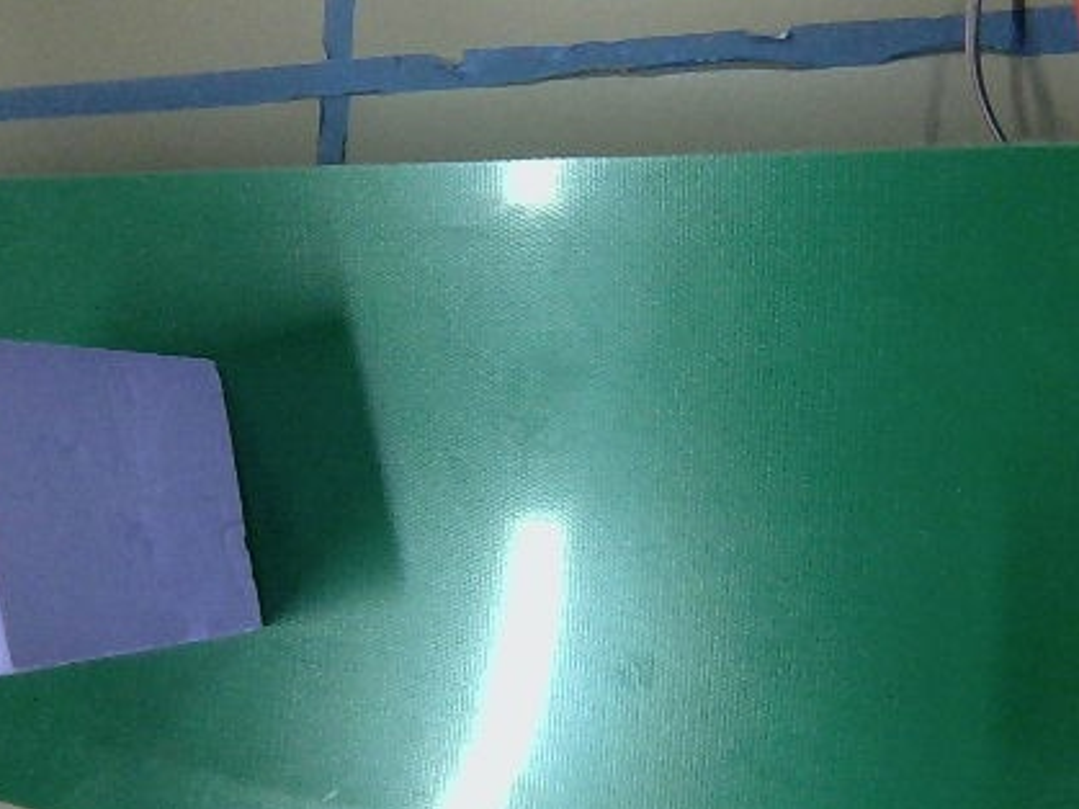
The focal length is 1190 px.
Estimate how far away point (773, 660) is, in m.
0.208
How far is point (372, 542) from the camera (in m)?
0.242
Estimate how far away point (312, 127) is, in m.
0.330
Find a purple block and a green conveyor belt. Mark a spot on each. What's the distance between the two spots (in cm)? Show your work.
Purple block: at (45, 511), depth ~ 21.2 cm
Green conveyor belt: at (817, 575), depth ~ 20.4 cm
Gap across the image ~ 13.7 cm
Depth gap = 21.2 - 20.4 = 0.8 cm
Distance = sqrt(gap across the image**2 + depth gap**2) = sqrt(13.7**2 + 0.8**2) = 13.7 cm
